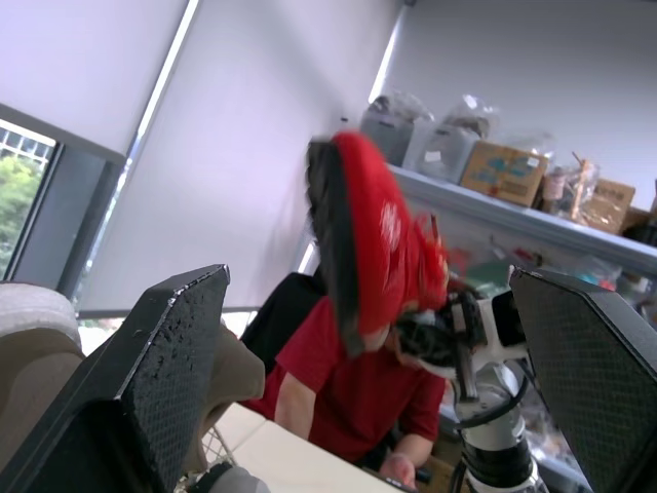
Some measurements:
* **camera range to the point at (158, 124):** 1.09 meters.
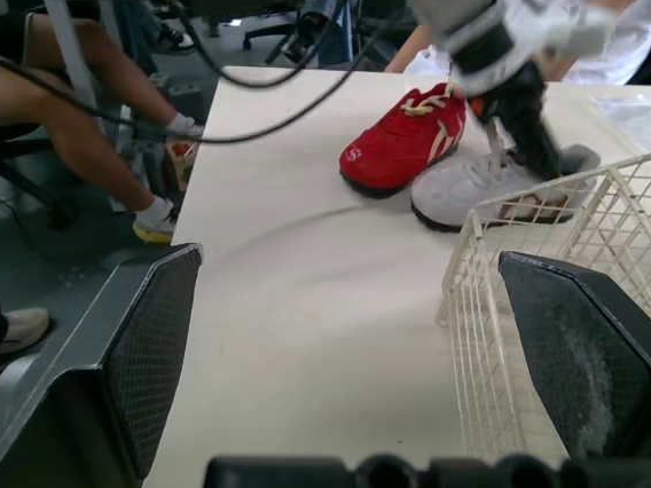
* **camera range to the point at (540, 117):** 0.34 meters.
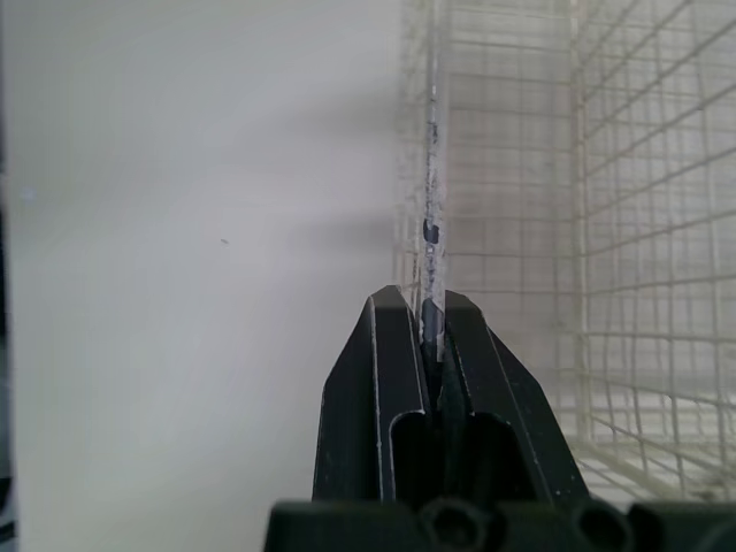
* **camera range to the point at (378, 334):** 0.07 meters.
